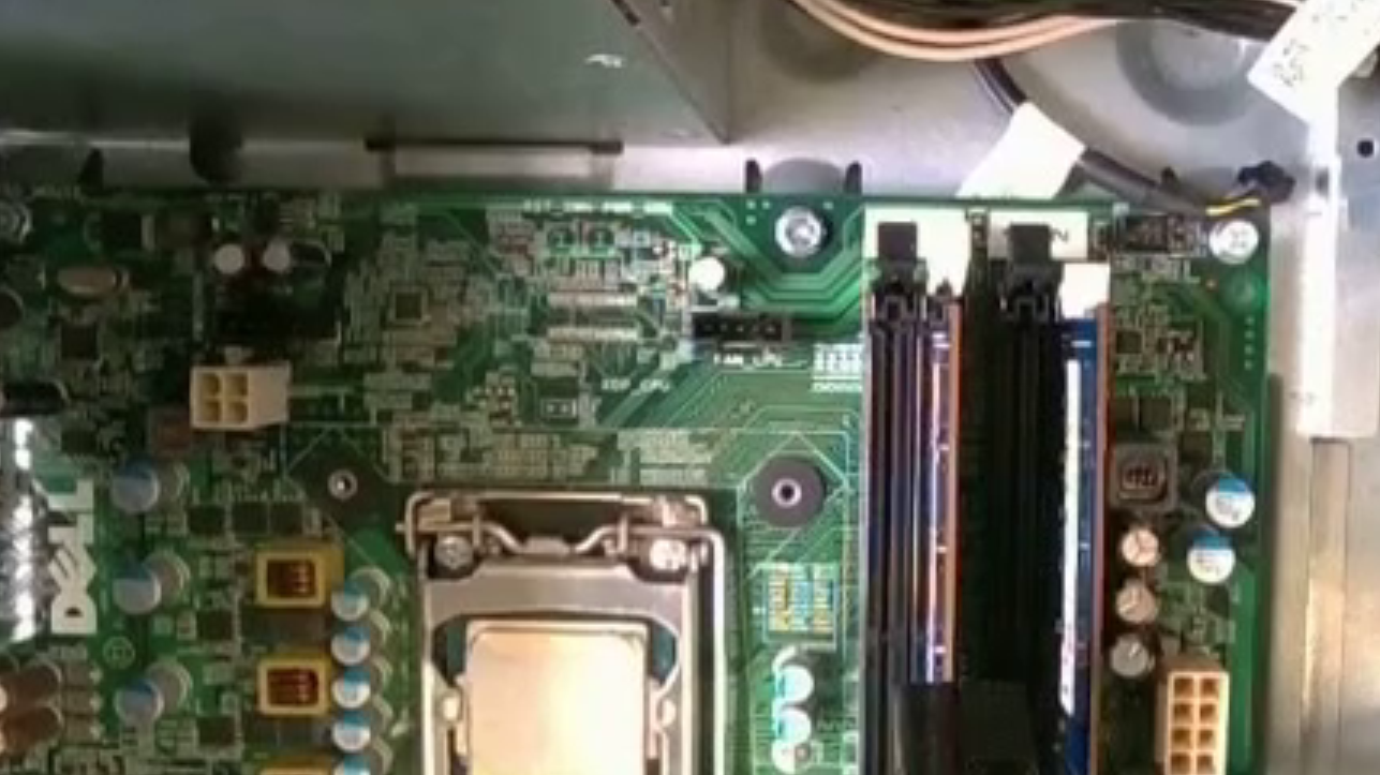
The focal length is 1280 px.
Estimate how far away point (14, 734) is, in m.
0.206
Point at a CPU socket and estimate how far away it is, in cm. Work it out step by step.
Position in the image: (577, 609)
Edge pixels: (423, 684), (696, 684)
Size in the image = 696 - 423 = 273 px
Actual size ≈ 4.6 cm
Depth = focal length × actual size / size in the image = 1280 × 4.6 / 273 = 21.6 cm
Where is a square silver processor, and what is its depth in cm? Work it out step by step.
Position in the image: (554, 738)
Edge pixels: (464, 718), (648, 718)
Size in the image = 648 - 464 = 184 px
Actual size ≈ 3.1 cm
Depth = focal length × actual size / size in the image = 1280 × 3.1 / 184 = 21.6 cm
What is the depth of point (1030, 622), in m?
0.199
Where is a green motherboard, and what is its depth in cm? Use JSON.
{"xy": [368, 548], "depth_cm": 21.3}
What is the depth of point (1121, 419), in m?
0.214
